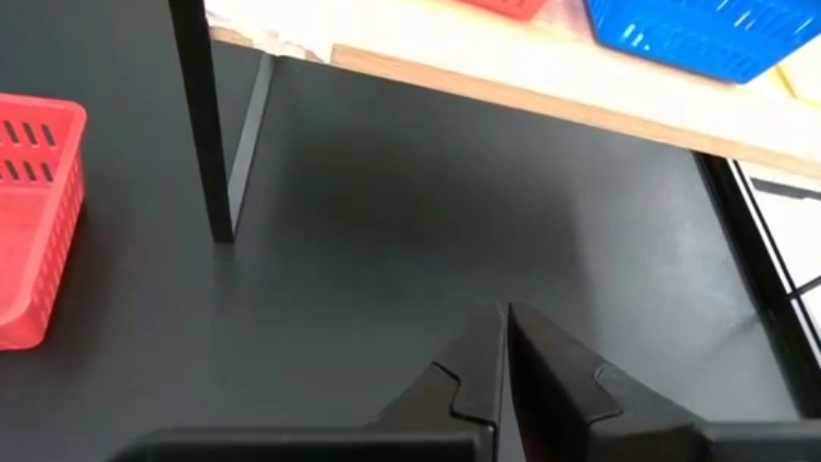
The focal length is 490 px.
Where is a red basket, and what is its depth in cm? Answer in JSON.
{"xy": [39, 124], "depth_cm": 23.0}
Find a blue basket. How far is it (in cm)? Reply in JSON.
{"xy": [717, 27], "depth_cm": 21.8}
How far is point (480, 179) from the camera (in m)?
0.373
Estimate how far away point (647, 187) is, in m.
0.432
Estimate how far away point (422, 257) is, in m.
0.321
